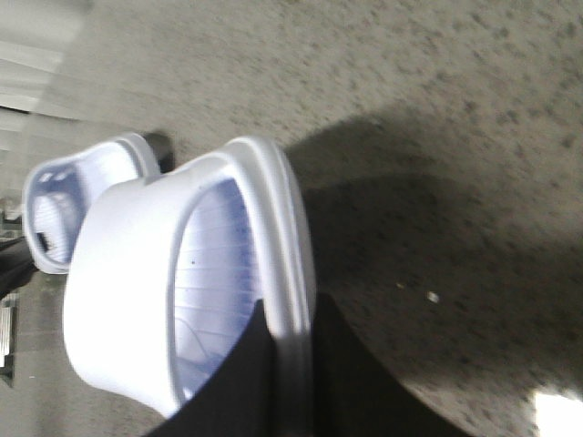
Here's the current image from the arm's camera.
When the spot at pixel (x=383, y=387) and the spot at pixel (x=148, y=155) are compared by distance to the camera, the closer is the spot at pixel (x=383, y=387).
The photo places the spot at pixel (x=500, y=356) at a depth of 14 centimetres.
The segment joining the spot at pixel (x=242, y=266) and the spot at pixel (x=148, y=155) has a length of 19 centimetres.
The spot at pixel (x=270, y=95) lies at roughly 25 centimetres from the camera.
